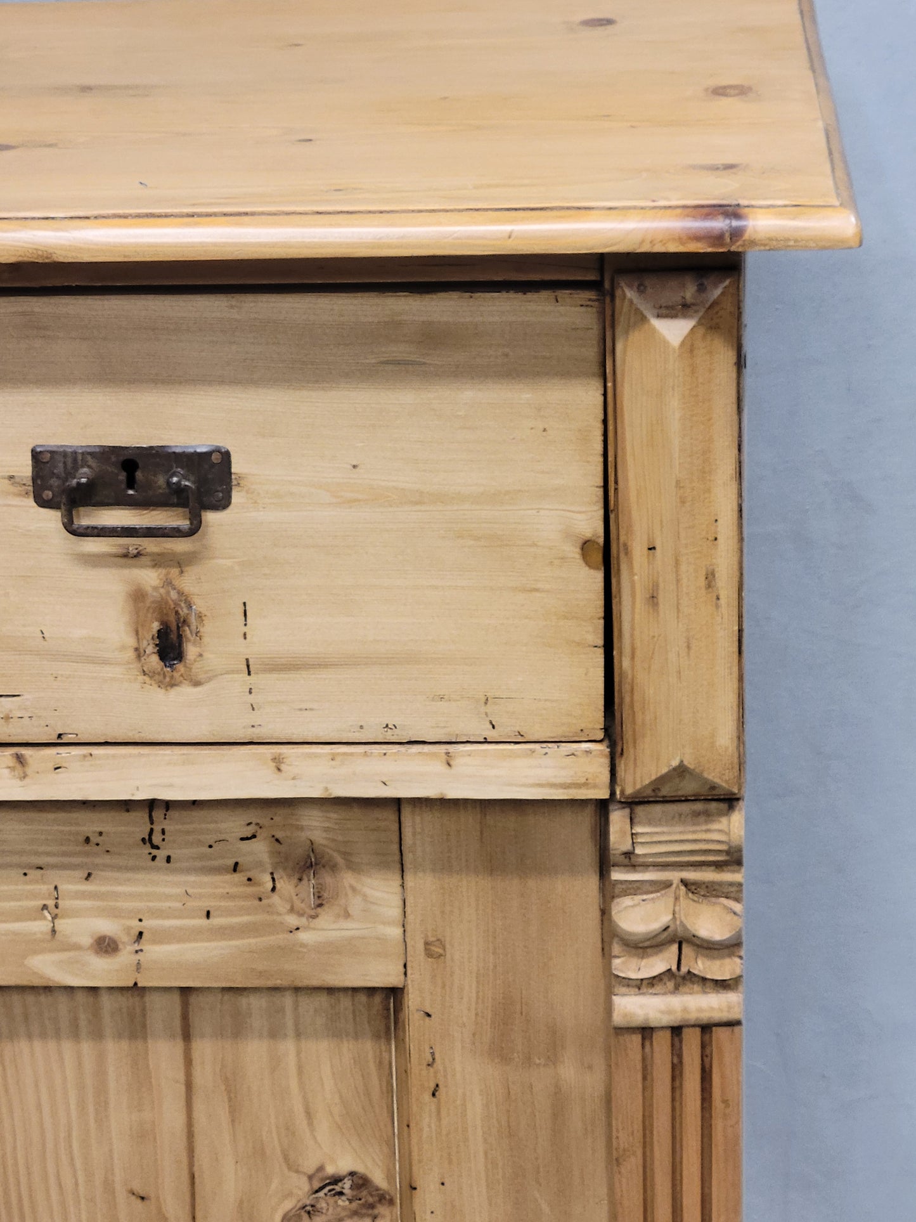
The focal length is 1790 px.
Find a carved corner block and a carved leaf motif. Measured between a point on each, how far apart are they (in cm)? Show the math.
Carved corner block: at (678, 533), depth ≈ 72.1 cm
Carved leaf motif: at (677, 934), depth ≈ 76.3 cm
Offset in the image plane ≈ 16.9 cm
Depth offset = 76.3 - 72.1 = 4.2 cm
Total distance = sqrt(offset in the image plane^2 + depth offset^2) = sqrt(16.9^2 + 4.2^2) = 17.4 cm
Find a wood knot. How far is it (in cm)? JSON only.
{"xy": [166, 633], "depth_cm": 74.8}
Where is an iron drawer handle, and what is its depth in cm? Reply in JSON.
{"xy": [132, 486], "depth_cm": 73.7}
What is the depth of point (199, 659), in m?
0.750
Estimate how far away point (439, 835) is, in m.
0.783
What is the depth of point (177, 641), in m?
0.748
